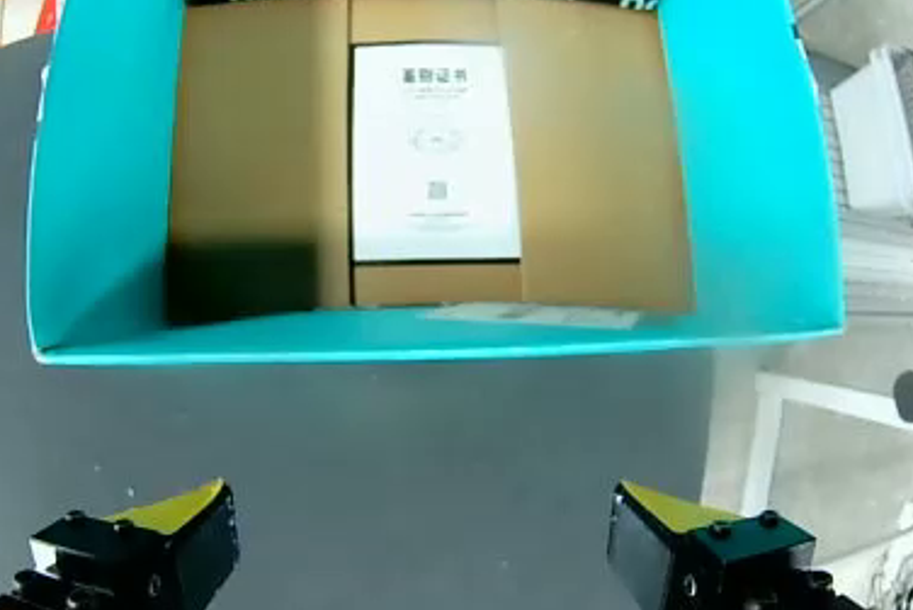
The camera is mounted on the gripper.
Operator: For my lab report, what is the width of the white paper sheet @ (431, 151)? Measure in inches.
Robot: 4.4
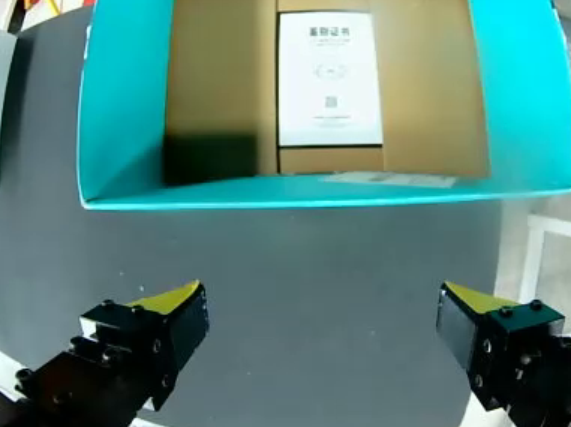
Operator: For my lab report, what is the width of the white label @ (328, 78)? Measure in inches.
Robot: 4.4
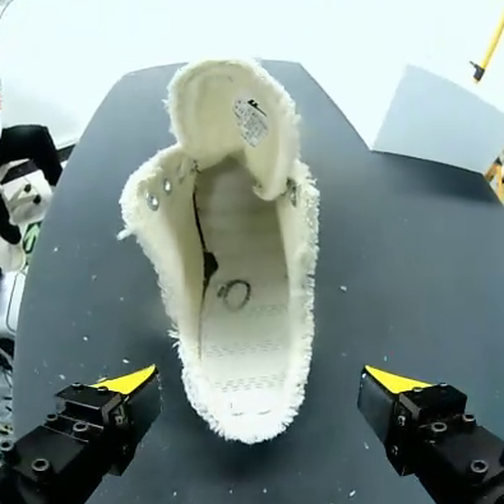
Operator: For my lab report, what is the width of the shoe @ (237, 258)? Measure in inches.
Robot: 3.3
